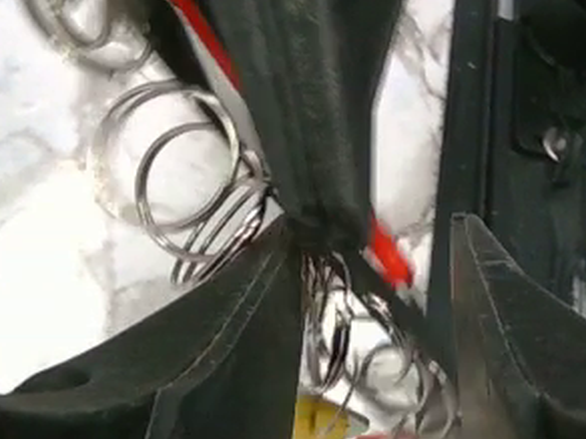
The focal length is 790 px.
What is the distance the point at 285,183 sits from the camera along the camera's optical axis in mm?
117

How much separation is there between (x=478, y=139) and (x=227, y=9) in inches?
15.98

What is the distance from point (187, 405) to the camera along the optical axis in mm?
73

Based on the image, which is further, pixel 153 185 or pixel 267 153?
pixel 153 185

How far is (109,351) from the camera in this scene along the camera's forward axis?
0.090 metres

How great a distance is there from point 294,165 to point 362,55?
0.115ft

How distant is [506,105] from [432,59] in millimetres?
59

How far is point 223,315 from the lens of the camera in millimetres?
99

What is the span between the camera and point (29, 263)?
1.317ft

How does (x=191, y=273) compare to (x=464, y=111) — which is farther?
(x=464, y=111)

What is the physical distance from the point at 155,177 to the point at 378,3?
0.300 m

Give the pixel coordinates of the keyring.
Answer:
(344, 333)

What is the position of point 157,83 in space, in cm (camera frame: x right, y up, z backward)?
(-7.5, 7.7, -44.8)

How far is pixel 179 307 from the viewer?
102 millimetres

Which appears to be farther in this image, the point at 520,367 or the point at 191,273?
the point at 191,273

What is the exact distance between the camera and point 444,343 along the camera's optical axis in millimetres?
436

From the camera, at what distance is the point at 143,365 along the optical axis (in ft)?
0.274

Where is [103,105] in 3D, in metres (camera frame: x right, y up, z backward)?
(-0.102, 0.063, -0.443)
